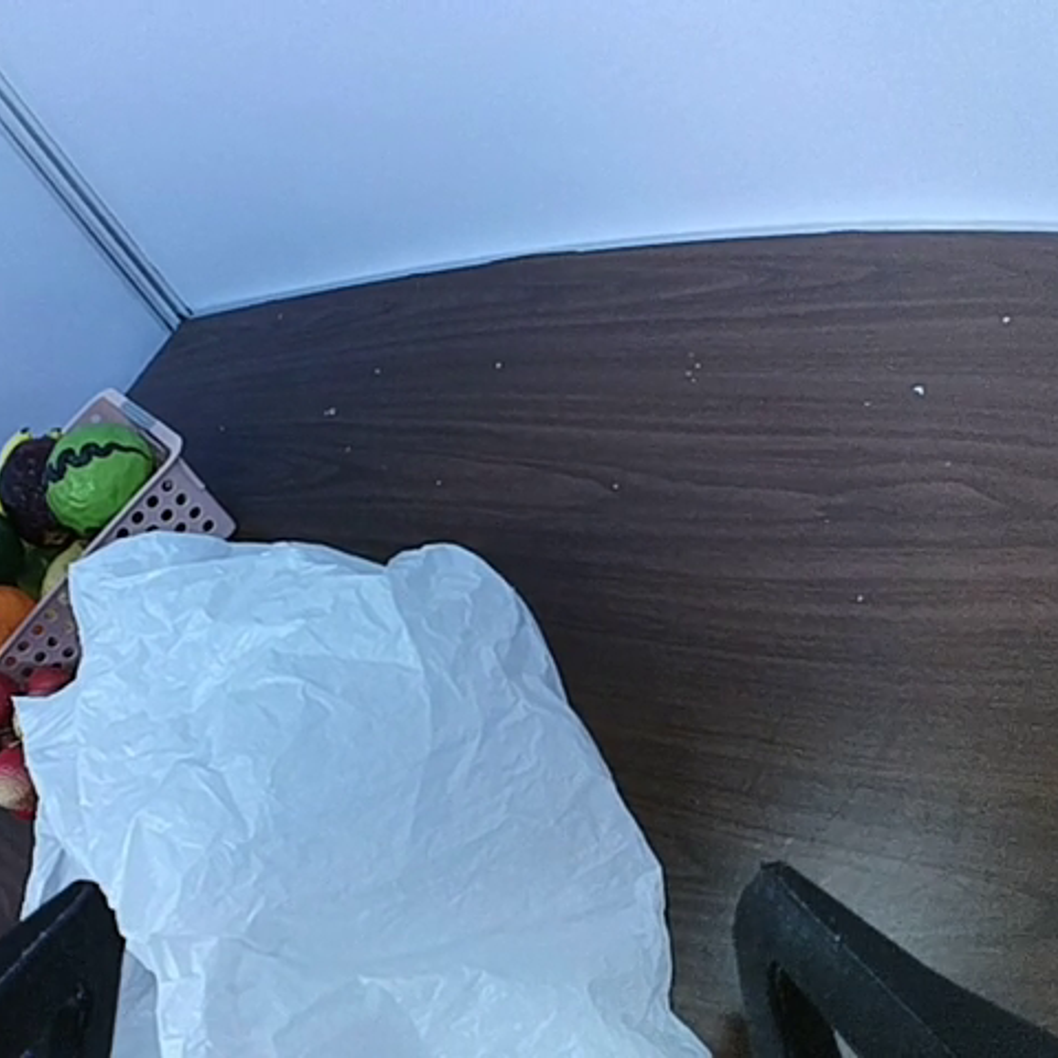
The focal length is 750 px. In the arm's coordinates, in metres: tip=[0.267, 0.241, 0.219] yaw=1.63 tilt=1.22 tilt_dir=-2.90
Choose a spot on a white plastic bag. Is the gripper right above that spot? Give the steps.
White plastic bag: at (322, 772)
Going straight down, the gripper lands at: (659, 1006)
Gap right in the image ≈ -0.057 m
Gap up in the image ≈ 0.057 m
Image right, in the arm's axes = (cos(yaw), sin(yaw)) = (cos(1.63), sin(1.63)) = (-0.059, 0.998)
Image up, in the arm's axes = (-sin(yaw), cos(yaw)) = (-0.998, -0.059)
Move = gap right × image right + gap up × image up = -0.057 × (-0.059, 0.998) + 0.057 × (-0.998, -0.059) = (-0.054, -0.060) m
Goal = tip + move = (0.267, 0.241) + (-0.054, -0.060) = (0.213, 0.181) m
Distance to move = √((-0.054)² + (-0.060)²) = 0.081 m
Lined up (within 0.02 m)? 0.081 ≥ 0.02, so no
